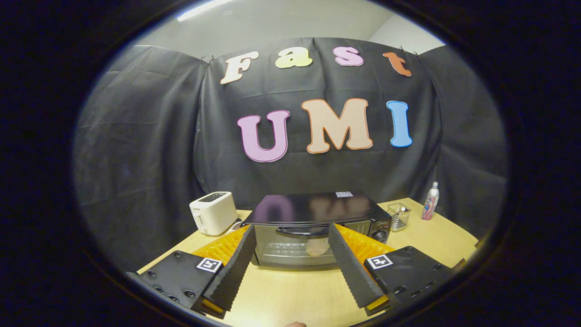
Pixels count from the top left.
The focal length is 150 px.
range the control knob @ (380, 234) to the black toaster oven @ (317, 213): 157 mm
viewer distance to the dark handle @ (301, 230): 267 mm
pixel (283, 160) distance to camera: 766 mm
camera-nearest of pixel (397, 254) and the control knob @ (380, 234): pixel (397, 254)
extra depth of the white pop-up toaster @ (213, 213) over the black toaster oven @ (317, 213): 162 mm
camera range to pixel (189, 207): 736 mm
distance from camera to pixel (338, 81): 661 mm
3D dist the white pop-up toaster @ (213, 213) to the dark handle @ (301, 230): 392 mm
